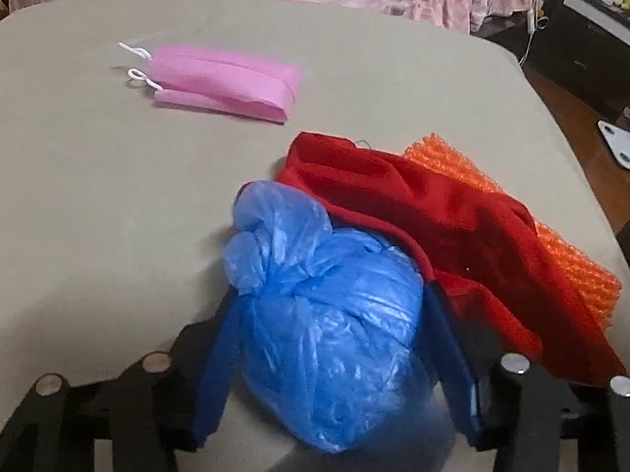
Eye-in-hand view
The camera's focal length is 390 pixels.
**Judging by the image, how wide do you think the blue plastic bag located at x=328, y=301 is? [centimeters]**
5.3 centimeters

